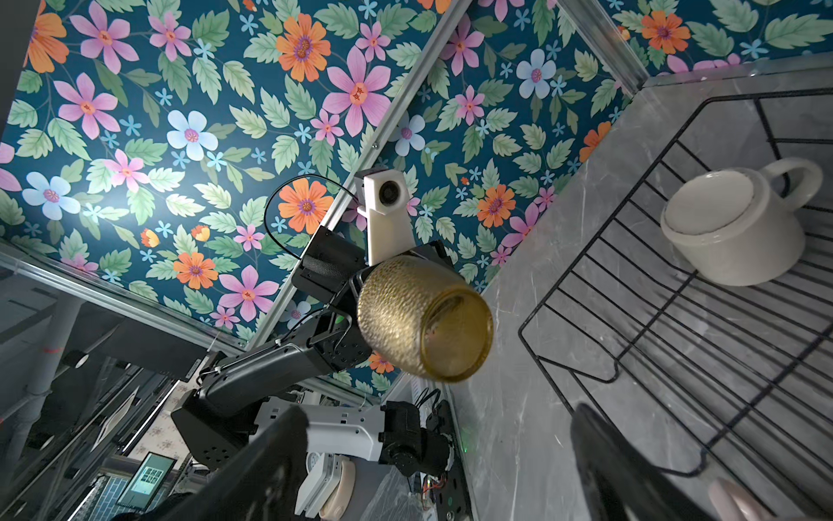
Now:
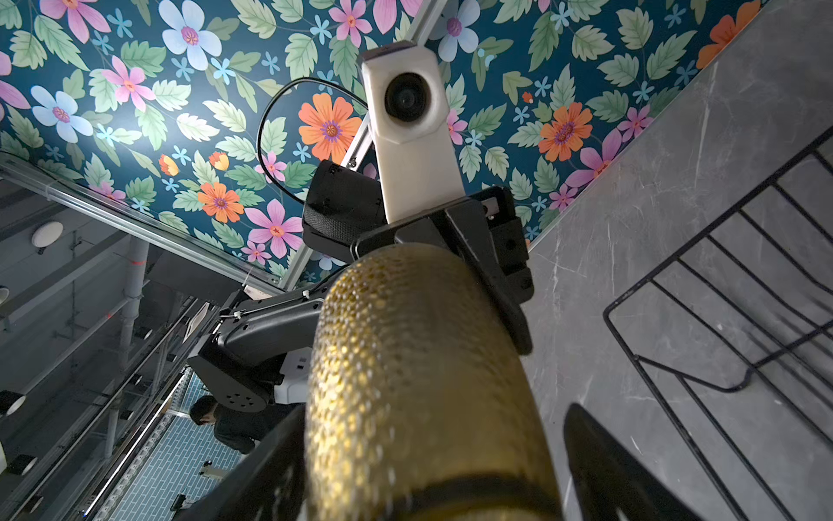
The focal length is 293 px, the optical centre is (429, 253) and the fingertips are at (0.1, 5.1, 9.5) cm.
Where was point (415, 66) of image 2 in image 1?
[394, 178]
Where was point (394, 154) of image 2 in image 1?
[380, 220]
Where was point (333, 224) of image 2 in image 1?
[326, 270]
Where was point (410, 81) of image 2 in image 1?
[390, 184]
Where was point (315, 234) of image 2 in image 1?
[308, 280]
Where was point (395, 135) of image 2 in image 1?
[383, 210]
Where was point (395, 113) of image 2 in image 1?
[383, 200]
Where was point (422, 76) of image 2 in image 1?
[396, 182]
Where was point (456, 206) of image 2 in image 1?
[415, 248]
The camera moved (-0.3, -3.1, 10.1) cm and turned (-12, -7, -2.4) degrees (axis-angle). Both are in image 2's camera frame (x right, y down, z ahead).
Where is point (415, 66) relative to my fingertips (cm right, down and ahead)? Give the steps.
Match in image 1: (394, 178)
Lens distortion: small
Without the rotation = (394, 178) rotated by (12, 7, 2.4) degrees = (433, 108)
Shift in y = 108 - 66 = 42 px
Pixels from centre = 108 - 253 = -145 px
Depth = (focal length × move down - pixels from centre × move ahead) / shift = (293 × (-3.1) - (-145) × 10.1) / 42 = (-908.3 - (-1464.5)) / 42 = 556.2 / 42 = 13.2 cm
Right of the camera ≈ -0.6 cm
Down from the camera ≈ -7.9 cm
From the fingertips = (right, down, depth) - fingertips = (-0.6, -7.9, 13.2) - (0.1, 5.1, 9.5) = (-0.7, -13.0, 3.7) cm
Between the fingers? no
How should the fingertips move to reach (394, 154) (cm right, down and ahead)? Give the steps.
Match in image 1: (380, 220)
Lens distortion: small, but non-square pixels can throw off triangulation
Depth by eye ≈ 14.5 cm
Right of the camera ≈ -1.8 cm
Down from the camera ≈ -4.6 cm
From the fingertips = (right, down, depth) - fingertips = (-1.8, -4.6, 14.5) - (0.1, 5.1, 9.5) = (-1.9, -9.7, 5.0) cm
Between the fingers? no
